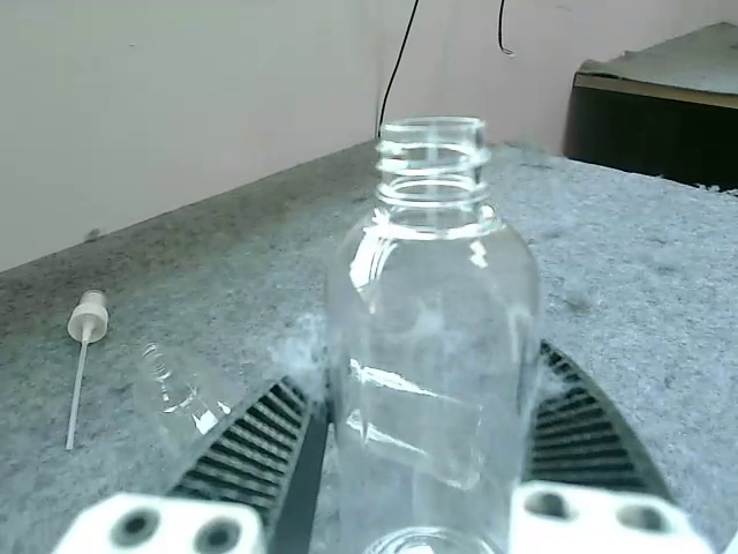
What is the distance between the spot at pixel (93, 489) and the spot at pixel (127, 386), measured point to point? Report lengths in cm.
7.2 centimeters

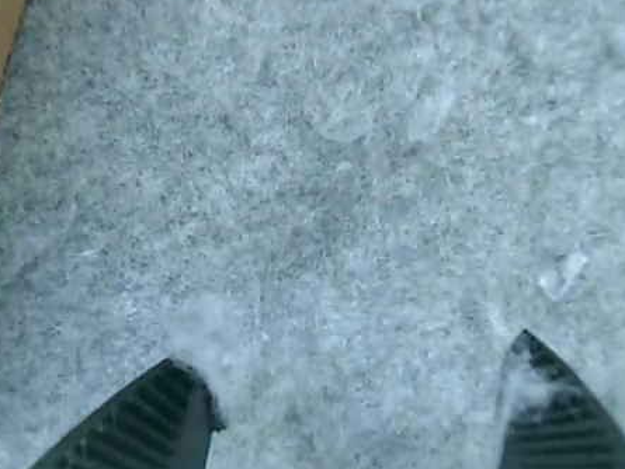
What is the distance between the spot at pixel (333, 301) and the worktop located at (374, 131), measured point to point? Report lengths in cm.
3.9 centimeters

